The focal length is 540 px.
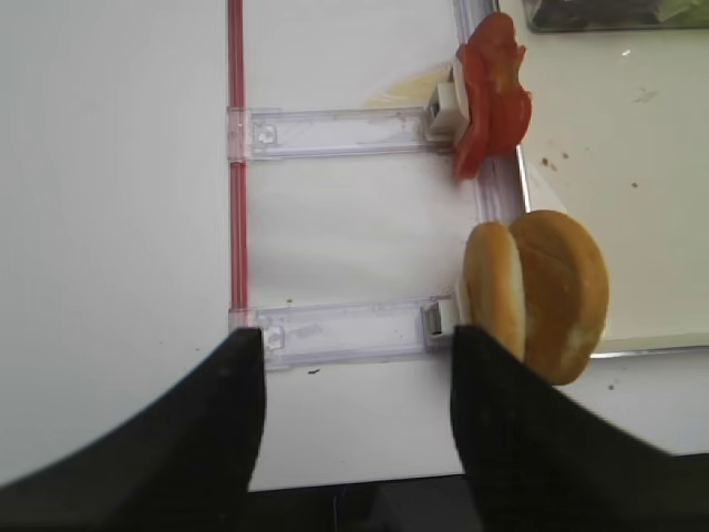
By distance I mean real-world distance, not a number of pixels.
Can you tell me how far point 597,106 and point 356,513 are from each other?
31.7 centimetres

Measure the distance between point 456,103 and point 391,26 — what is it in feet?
0.347

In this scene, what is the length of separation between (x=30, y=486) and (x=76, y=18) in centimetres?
40.3

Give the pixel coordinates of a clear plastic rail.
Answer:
[343,329]

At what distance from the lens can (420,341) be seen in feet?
1.116

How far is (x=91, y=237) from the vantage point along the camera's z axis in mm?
344

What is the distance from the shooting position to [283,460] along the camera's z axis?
320mm

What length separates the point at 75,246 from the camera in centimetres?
34.3

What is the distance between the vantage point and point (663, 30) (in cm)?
40.5

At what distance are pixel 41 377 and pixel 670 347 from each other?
37.6 cm

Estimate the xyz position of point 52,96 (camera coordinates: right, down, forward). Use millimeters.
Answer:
(-203, -96, 367)

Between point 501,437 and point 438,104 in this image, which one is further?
point 438,104

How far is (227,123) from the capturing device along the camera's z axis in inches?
14.53

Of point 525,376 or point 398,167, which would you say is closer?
point 525,376

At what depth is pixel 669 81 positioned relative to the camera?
0.394 metres

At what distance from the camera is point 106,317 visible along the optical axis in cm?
33.3

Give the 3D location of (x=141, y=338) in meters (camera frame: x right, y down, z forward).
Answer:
(-0.130, 0.060, 0.331)
